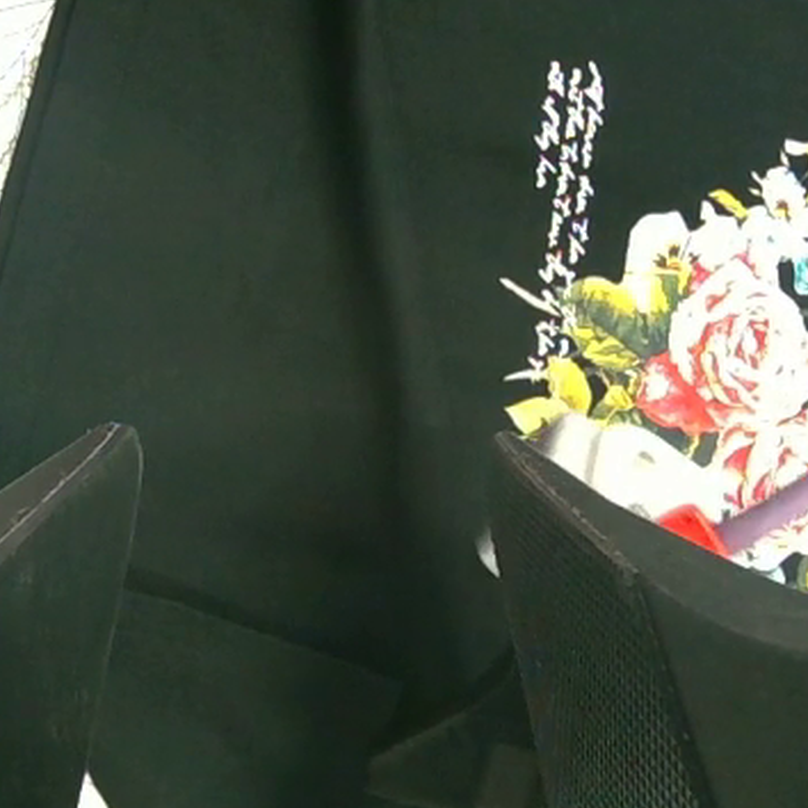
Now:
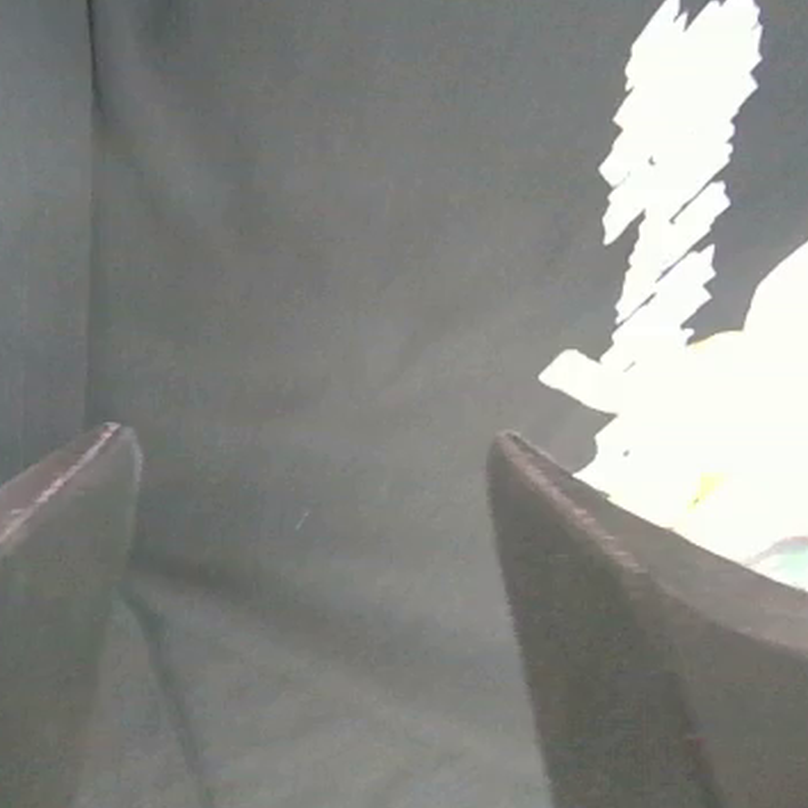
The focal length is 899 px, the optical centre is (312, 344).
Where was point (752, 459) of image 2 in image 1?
hidden
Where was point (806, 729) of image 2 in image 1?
on the gripper
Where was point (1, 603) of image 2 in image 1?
on the gripper
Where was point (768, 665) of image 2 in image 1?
on the gripper
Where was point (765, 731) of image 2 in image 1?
on the gripper
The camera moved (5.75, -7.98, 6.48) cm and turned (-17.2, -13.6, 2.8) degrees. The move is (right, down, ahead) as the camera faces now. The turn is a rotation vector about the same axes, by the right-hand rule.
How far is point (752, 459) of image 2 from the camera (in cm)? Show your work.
In image 1: hidden, so can't triangulate
Depth ≈ 24.5 cm
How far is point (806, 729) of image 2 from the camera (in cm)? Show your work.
In image 1: it moves with the camera, so can't triangulate
Depth ≈ 5.3 cm
